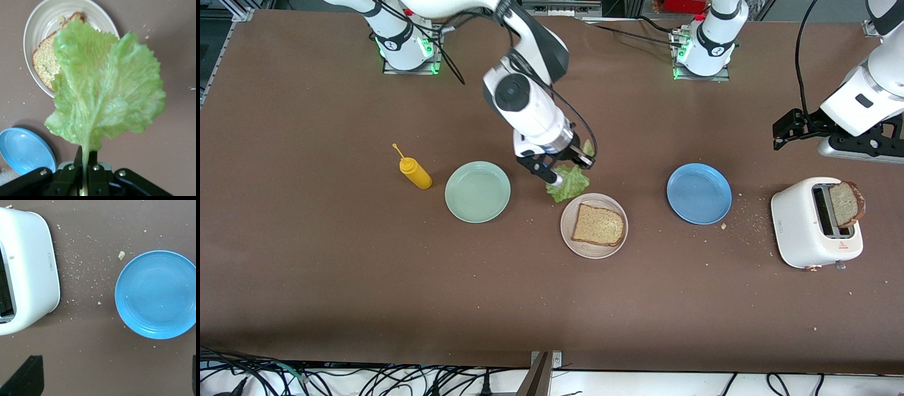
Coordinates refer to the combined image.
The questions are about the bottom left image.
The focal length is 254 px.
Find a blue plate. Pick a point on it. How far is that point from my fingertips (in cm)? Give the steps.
Where the fingertips would meet: pixel (118, 360), depth ~ 16.4 cm
Blue plate: pixel (160, 294), depth ~ 57.0 cm
Ahead = object depth - fingertip depth = 57.0 - 16.4 = 40.6 cm
Right of the fingertips ~ 6.8 cm
Down from the fingertips ~ 0.4 cm
Total distance = sqrt(ahead**2 + right**2 + down**2) = sqrt(40.6**2 + 6.8**2 + 0.4**2) = 41.2 cm
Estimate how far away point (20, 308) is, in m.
0.423
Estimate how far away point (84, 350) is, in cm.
59.7
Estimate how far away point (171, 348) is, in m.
0.588
